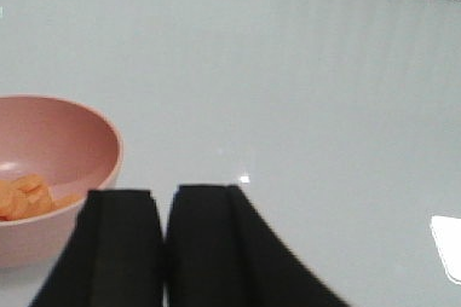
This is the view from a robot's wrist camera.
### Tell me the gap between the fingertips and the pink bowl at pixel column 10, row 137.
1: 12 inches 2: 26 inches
1: 12 inches

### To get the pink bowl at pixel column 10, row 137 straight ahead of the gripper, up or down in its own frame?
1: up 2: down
2: down

